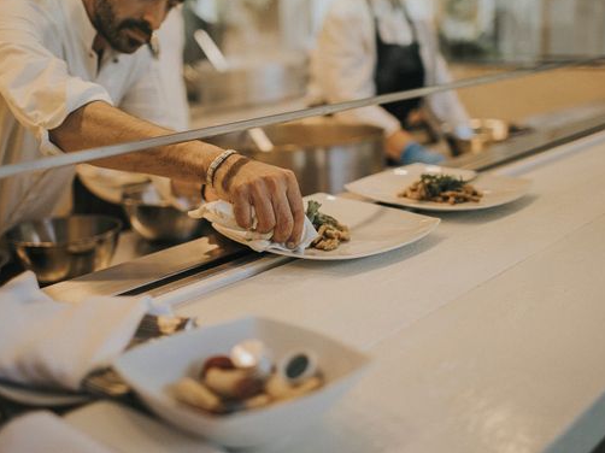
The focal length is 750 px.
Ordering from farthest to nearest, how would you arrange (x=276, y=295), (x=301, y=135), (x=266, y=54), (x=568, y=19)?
1. (x=266, y=54)
2. (x=568, y=19)
3. (x=301, y=135)
4. (x=276, y=295)

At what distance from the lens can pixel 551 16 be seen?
302 centimetres

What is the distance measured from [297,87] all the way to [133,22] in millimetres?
2573

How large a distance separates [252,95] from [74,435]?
3.02 metres

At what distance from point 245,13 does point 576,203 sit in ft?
8.97

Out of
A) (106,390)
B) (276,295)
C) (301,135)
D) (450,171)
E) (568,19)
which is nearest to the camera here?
(106,390)

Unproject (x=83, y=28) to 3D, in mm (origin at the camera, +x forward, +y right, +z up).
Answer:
(1252, -369, 335)

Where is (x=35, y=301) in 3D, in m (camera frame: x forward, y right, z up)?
(0.75, -0.27, -0.08)

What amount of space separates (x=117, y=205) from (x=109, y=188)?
0.13m

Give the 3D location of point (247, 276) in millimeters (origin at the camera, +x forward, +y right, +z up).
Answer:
(980, -71, -65)

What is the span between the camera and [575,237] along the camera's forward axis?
43.1 inches

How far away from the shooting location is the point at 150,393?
0.56m

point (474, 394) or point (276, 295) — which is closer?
point (474, 394)

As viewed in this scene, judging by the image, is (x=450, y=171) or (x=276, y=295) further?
(x=450, y=171)

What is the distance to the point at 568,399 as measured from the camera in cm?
67

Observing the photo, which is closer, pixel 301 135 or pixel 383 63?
pixel 301 135

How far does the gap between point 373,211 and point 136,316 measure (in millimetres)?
560

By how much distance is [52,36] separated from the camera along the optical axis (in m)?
1.21

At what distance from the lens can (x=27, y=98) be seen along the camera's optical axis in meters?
1.02

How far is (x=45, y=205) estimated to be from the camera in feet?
4.95

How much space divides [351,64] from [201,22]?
4.18ft

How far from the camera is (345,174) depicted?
1.58m

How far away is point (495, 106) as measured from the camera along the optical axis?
325 centimetres
